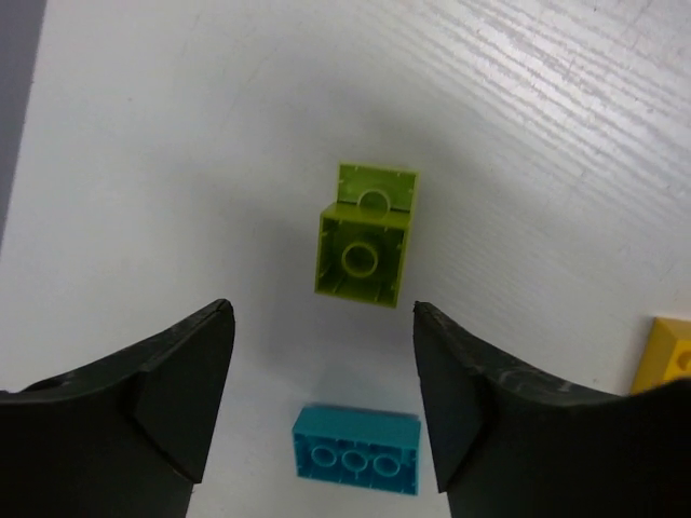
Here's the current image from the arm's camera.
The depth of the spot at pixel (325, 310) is 8.3 in.
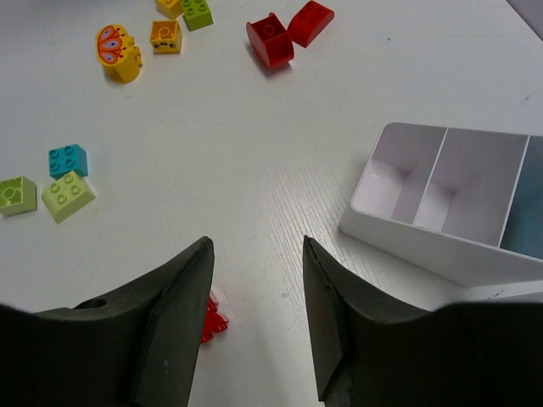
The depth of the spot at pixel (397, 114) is 14.9 in.
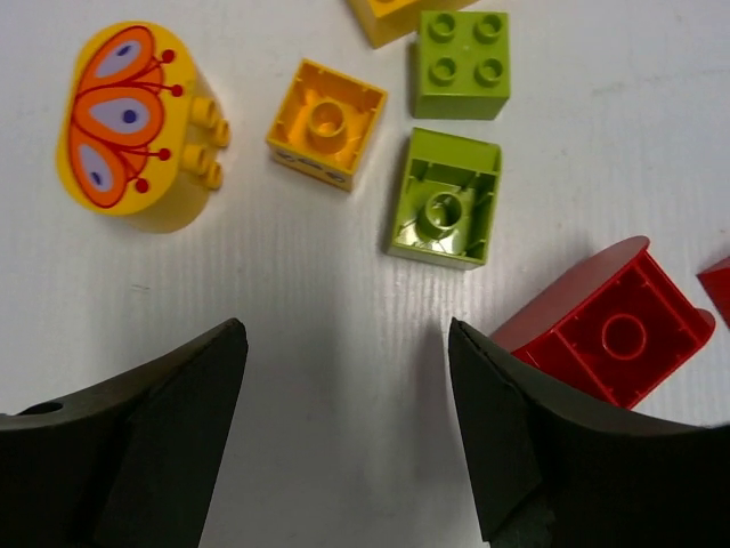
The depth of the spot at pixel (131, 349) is 6.4 in.
